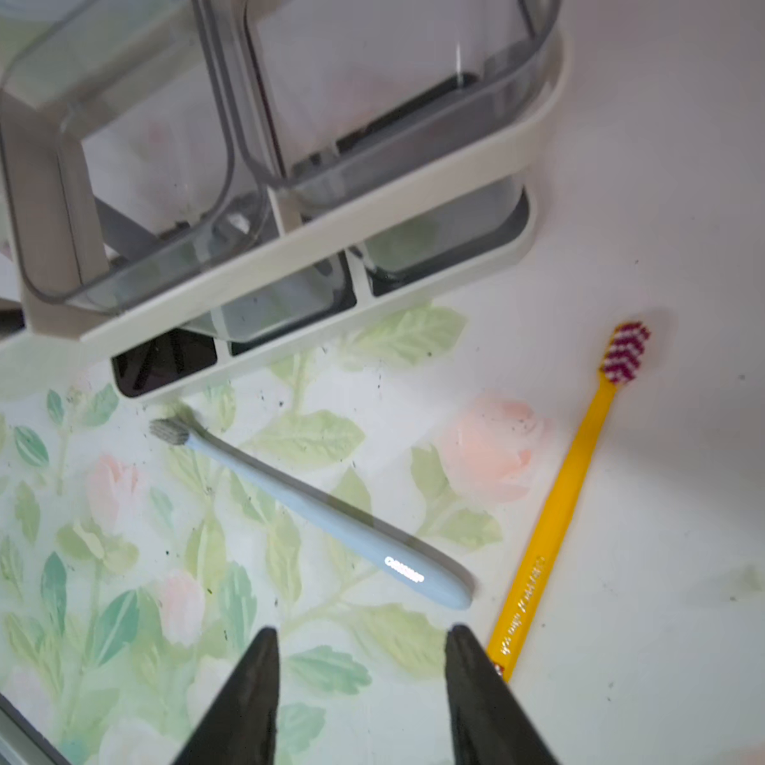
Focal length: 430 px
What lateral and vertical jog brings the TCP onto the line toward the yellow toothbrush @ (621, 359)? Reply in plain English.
Aiming the tool tip at the yellow toothbrush @ (621, 359) without moving forward requires 3.9 inches right and 1.0 inches up.
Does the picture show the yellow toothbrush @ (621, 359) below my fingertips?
No.
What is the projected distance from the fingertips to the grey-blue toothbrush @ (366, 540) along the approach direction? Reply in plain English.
Along where the gripper points, the separation between its tips and the grey-blue toothbrush @ (366, 540) is 3.8 inches.
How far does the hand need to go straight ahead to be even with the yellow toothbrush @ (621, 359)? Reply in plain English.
In the gripper's forward direction, the gap from the tips to the yellow toothbrush @ (621, 359) measures 3.7 inches.
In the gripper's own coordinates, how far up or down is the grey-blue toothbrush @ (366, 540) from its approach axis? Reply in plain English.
For the arm to point straight at the grey-blue toothbrush @ (366, 540), its up/down shift in the gripper frame is 2.5 inches down.
